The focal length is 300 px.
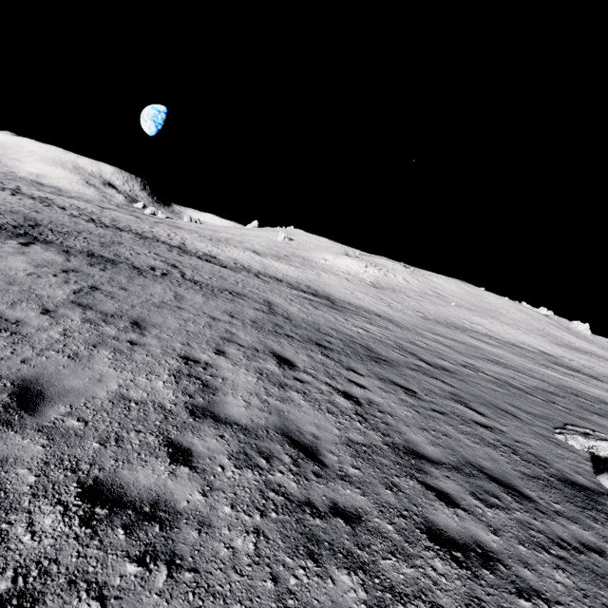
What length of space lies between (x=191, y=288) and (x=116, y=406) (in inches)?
425

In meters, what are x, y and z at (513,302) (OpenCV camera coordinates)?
(46.38, -0.32, 67.31)

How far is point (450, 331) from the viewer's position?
31859 millimetres

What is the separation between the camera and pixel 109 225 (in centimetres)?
3303

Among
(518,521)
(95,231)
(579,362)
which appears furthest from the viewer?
(579,362)

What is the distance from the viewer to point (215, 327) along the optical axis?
33.4 feet

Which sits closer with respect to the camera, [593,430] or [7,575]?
[7,575]

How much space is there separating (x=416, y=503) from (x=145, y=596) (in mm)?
3650

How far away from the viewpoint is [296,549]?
3217 mm

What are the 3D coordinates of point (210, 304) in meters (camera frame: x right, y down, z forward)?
(-4.00, 0.02, 12.98)

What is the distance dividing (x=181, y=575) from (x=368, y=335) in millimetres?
14886

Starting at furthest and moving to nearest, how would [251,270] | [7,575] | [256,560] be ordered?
[251,270] > [256,560] > [7,575]

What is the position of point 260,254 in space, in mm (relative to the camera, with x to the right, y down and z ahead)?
(-6958, -8029, 48938)

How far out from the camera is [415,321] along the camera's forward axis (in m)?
31.1

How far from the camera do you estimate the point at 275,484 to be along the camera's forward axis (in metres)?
4.06

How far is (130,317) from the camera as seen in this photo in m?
8.68

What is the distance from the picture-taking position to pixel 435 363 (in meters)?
15.2

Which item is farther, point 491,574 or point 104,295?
point 104,295

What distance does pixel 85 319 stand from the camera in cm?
761

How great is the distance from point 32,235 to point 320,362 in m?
16.8

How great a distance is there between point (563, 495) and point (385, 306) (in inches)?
1172

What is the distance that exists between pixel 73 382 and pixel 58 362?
78cm

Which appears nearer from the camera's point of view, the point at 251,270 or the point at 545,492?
the point at 545,492
